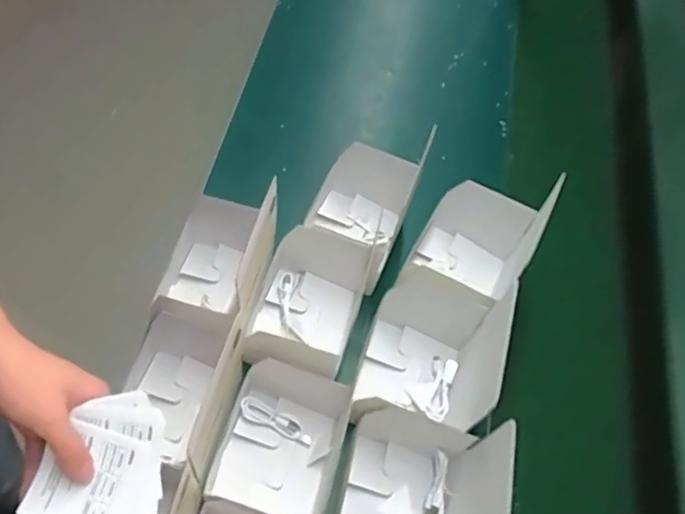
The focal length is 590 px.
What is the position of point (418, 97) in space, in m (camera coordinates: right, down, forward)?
(0.125, -0.271, 1.034)

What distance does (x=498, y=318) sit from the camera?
0.700 metres

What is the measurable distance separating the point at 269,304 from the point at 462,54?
1.919 feet

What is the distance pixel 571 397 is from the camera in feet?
3.397

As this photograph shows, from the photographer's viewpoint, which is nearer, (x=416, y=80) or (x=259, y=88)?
(x=416, y=80)

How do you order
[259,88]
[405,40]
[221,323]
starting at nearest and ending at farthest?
1. [221,323]
2. [405,40]
3. [259,88]

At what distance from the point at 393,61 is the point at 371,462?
2.244 feet

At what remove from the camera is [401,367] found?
763 millimetres

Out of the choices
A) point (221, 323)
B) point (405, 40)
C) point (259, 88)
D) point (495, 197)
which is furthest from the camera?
point (259, 88)

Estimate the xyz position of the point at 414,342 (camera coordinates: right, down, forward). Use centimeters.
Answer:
(9.0, 10.9, 79.0)

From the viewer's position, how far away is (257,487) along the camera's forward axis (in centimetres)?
66.8

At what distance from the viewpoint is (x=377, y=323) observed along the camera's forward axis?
0.801 meters

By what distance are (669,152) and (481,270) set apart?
569 millimetres

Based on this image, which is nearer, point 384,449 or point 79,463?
point 79,463

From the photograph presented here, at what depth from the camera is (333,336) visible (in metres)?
0.738

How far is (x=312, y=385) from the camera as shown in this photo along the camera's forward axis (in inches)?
25.83

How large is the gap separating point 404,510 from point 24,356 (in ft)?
1.456

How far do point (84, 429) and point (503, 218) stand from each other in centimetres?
57.3

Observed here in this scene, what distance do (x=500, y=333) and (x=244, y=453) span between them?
32.2 centimetres

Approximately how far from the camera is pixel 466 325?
0.726 m

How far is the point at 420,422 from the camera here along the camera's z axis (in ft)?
2.144

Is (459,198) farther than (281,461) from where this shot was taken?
Yes

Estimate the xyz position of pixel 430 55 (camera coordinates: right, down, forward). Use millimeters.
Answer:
(152, -355, 1072)
